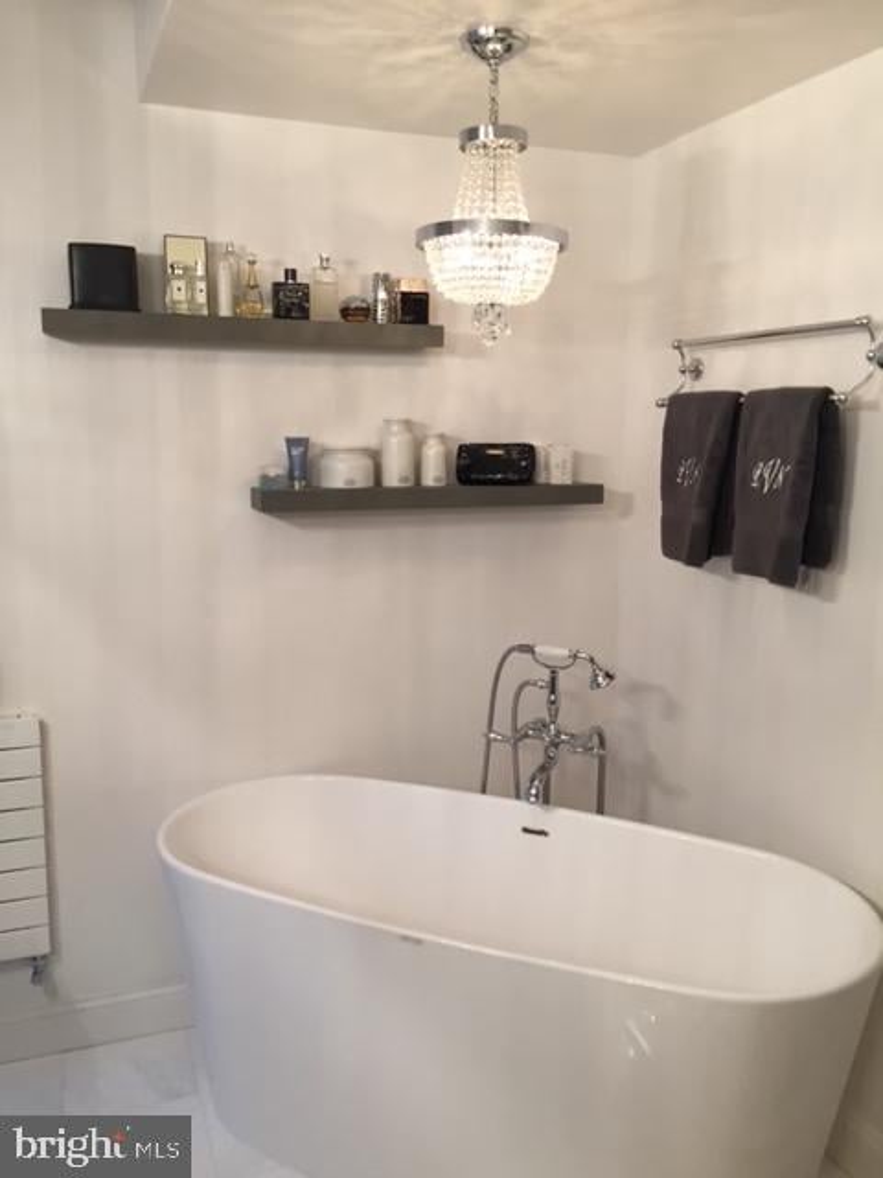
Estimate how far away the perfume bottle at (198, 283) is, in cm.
239.5
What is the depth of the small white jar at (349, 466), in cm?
255.9
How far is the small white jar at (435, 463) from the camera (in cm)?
265.8
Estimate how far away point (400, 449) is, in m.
2.615
